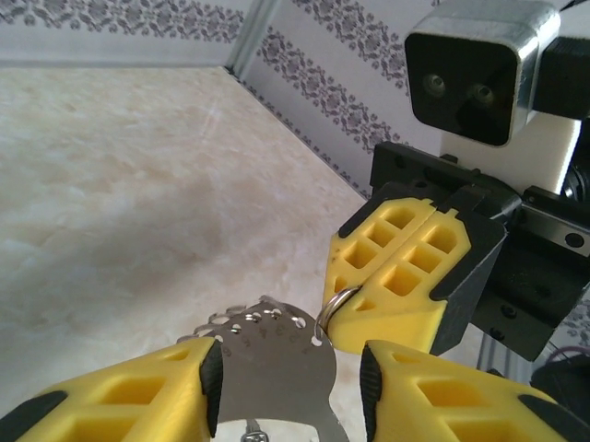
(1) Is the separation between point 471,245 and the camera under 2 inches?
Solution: no
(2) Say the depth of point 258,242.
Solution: The depth is 467 millimeters.
